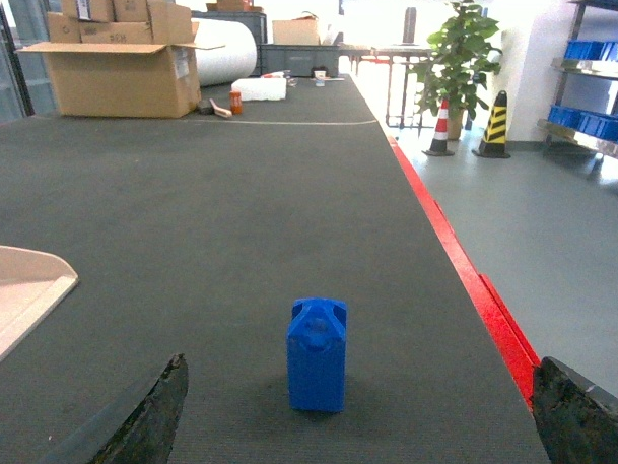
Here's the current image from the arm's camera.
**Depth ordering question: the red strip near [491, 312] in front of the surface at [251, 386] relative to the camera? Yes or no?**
No.

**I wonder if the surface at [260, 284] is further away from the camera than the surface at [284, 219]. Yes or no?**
No.

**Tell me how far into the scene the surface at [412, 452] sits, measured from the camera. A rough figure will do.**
I'd say 30 centimetres.

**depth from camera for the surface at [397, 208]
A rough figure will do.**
I'd say 75 centimetres.

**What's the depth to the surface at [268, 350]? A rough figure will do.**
Approximately 40 centimetres.

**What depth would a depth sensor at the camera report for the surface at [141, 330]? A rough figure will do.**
43 centimetres from the camera.

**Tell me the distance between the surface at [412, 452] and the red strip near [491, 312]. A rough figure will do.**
Just about 21 centimetres.

